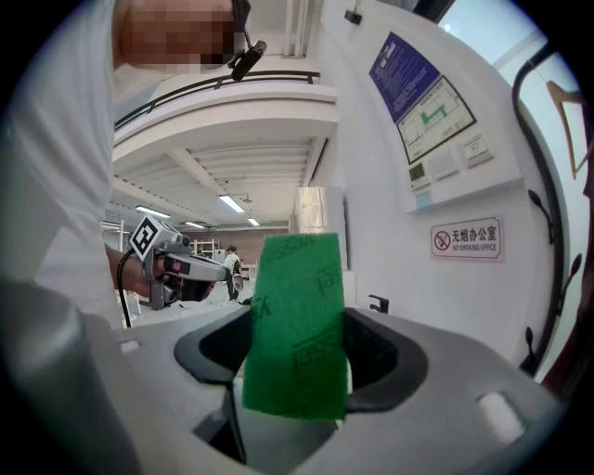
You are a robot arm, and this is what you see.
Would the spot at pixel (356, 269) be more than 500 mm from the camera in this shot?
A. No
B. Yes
B.
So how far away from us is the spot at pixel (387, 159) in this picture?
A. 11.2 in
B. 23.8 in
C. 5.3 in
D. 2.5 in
B.
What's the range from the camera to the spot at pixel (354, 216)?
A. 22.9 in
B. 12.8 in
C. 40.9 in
C.
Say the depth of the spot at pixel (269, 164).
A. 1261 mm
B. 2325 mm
B.
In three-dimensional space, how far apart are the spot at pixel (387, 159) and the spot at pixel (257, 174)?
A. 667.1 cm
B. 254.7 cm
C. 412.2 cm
B.
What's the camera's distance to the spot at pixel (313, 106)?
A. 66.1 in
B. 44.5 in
B.
